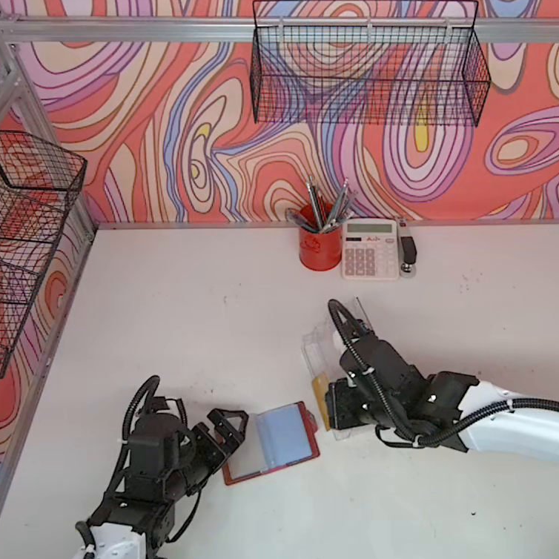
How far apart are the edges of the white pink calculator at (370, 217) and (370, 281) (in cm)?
16.6
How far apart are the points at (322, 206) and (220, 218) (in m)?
0.29
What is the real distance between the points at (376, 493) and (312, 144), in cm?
68.7
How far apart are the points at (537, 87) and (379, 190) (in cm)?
38.1
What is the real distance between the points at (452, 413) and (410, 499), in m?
0.33
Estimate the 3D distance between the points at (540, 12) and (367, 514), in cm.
88.8
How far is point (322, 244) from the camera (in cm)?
110.6
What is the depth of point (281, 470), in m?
0.88
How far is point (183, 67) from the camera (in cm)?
99.9
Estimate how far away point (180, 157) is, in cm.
114.8
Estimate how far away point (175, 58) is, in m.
0.99
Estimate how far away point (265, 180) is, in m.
1.20
